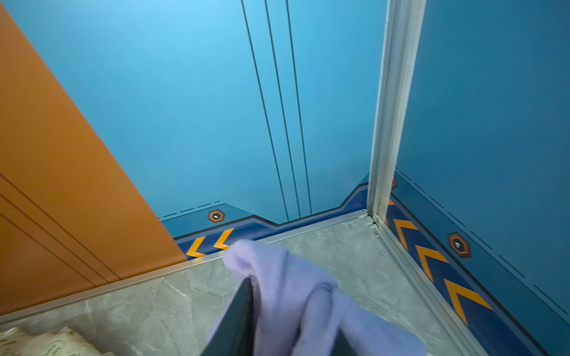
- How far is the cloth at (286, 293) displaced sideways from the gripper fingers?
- right: 4 millimetres
